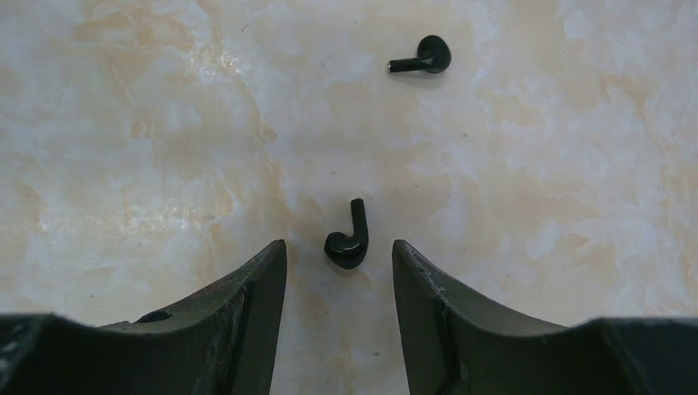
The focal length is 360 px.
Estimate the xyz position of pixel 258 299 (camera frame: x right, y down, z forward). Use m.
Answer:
(-0.025, 0.027, 0.098)

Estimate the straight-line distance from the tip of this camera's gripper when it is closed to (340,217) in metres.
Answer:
0.02

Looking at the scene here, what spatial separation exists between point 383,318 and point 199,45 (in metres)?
0.15

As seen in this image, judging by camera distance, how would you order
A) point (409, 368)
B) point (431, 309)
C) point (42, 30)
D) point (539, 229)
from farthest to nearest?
point (539, 229) > point (42, 30) > point (409, 368) > point (431, 309)

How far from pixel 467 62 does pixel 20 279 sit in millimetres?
220

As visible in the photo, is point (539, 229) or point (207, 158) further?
point (539, 229)

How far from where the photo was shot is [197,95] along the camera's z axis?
153 millimetres

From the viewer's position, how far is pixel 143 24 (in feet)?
0.49

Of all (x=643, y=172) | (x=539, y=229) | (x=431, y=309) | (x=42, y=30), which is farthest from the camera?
(x=643, y=172)

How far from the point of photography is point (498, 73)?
0.19m

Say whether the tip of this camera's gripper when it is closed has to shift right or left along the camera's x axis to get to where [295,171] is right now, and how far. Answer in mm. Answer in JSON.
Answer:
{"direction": "left", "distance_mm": 20}

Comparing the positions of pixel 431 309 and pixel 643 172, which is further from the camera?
pixel 643 172

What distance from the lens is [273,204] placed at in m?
0.16

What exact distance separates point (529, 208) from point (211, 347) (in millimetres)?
177

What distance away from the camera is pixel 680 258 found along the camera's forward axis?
0.710ft

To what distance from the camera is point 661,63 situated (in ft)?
0.74

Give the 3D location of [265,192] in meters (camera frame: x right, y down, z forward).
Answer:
(-0.037, -0.003, 0.157)

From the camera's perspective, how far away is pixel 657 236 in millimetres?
213

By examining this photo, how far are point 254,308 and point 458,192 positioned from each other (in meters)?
0.12

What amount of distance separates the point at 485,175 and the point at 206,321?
15.7 centimetres

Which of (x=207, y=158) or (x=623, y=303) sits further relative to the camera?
(x=623, y=303)

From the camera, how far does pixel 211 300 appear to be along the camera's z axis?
0.277 feet

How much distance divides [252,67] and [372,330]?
0.431ft

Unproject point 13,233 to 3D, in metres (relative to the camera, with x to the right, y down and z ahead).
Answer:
(-0.126, 0.013, 0.132)

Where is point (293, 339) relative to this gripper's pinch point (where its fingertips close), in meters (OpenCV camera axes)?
(-0.020, 0.040, 0.006)

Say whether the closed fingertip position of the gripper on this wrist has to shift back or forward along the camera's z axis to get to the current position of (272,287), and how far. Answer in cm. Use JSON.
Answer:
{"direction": "back", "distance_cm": 3.1}

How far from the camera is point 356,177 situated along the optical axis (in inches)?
6.61
